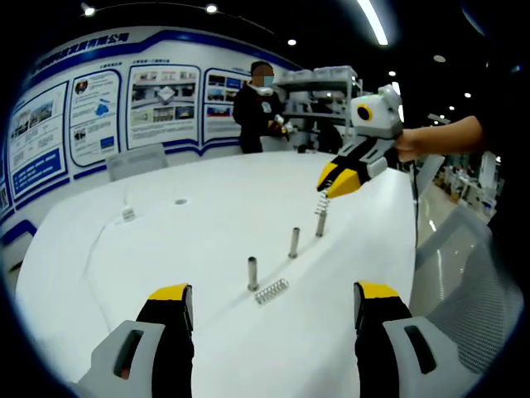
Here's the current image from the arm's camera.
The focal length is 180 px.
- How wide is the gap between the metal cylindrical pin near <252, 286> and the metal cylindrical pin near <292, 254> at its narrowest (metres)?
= 0.086
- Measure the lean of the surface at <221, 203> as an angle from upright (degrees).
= 90
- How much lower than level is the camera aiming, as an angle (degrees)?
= 23
